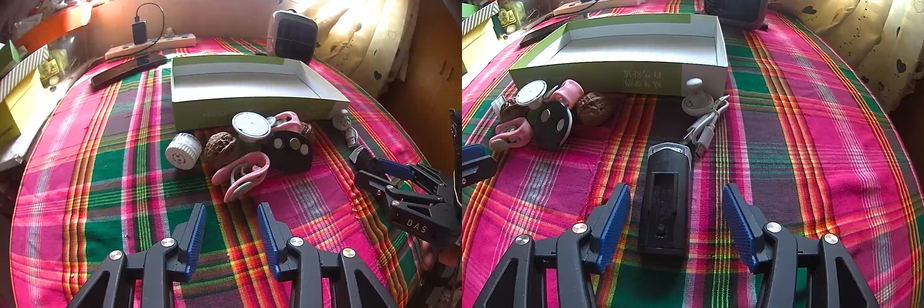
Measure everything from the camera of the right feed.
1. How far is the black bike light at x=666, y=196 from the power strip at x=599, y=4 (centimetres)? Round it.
52
